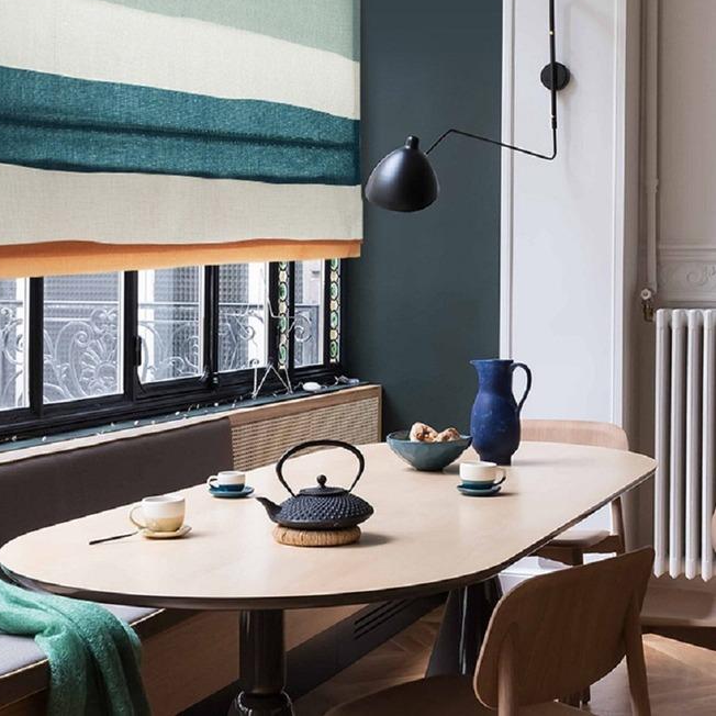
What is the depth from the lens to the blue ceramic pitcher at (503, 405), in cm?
390.4
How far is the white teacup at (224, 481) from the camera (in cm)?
342.0
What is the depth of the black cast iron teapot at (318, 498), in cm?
288.7
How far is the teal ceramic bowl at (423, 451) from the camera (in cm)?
378.5
